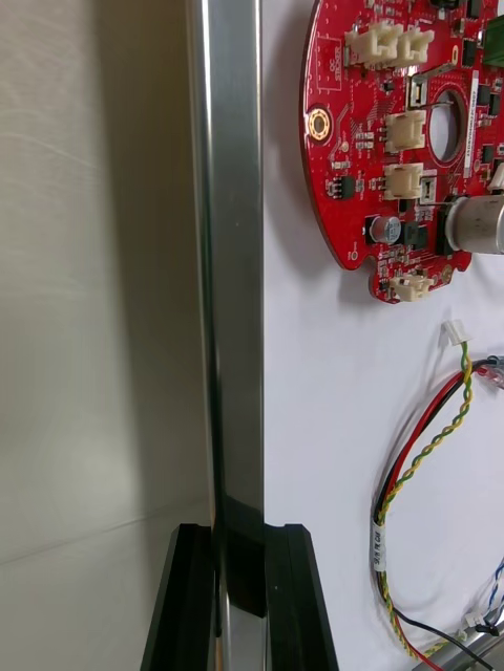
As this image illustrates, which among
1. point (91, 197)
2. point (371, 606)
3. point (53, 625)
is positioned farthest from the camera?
point (371, 606)

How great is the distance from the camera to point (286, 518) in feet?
0.492

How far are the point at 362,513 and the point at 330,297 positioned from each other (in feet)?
0.315

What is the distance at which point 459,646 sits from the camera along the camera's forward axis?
0.805 feet

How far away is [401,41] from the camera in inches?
4.04

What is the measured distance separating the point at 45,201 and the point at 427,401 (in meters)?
0.151

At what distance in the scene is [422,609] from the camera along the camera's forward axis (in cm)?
21.5

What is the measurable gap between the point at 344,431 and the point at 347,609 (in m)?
0.095

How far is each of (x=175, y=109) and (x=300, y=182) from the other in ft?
0.128

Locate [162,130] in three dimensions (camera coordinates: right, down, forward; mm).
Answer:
(-18, -47, 94)

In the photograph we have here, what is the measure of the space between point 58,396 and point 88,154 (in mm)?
57

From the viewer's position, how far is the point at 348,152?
4.33 inches

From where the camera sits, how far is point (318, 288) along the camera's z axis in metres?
0.128

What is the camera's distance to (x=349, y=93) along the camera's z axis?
0.352ft

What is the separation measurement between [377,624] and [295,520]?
0.322 feet

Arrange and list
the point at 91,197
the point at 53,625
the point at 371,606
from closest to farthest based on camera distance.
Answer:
the point at 91,197 < the point at 53,625 < the point at 371,606

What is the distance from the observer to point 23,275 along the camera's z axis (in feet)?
0.296

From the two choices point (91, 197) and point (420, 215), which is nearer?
point (91, 197)

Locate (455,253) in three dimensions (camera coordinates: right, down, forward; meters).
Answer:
(0.072, -0.028, 0.140)

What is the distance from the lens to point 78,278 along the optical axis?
0.095 m

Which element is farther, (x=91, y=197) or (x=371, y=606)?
(x=371, y=606)

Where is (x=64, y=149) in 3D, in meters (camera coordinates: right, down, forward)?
(-0.038, -0.039, 0.087)

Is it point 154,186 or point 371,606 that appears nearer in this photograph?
point 154,186
